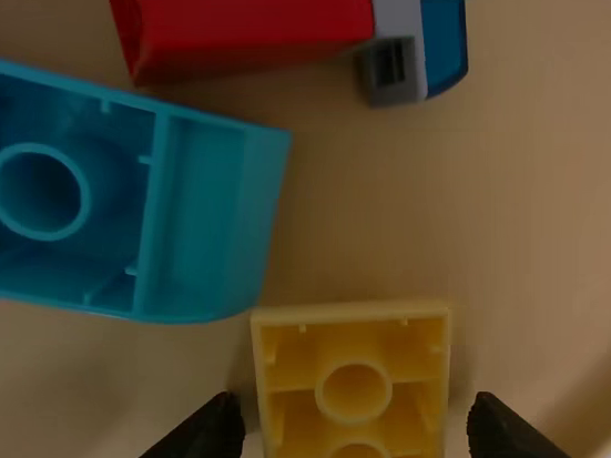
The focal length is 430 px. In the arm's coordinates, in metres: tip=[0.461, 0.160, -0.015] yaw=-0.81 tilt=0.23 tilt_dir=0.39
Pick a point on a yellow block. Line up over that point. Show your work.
Yellow block: pixel (355, 423)
Where the gripper would land: (353, 417)
Gap right in the image ≈ -0.001 m
Gap up in the image ≈ 0.009 m
Image right, in the arm's axes = (cos(yaw), sin(yaw)) = (cos(-0.81), sin(-0.81)) = (0.689, -0.724)
Image up, in the arm's axes = (-sin(yaw), cos(yaw)) = (0.724, 0.689)
Move = gap right × image right + gap up × image up = -0.001 × (0.689, -0.724) + 0.009 × (0.724, 0.689) = (0.006, 0.007) m
Goal = tip + move = (0.461, 0.160) + (0.006, 0.007) = (0.467, 0.167) m
Length of the move = √(0.006² + 0.007²) = 0.009 m
Already lined up (within 0.02 m)? 0.009 < 0.02, so yes
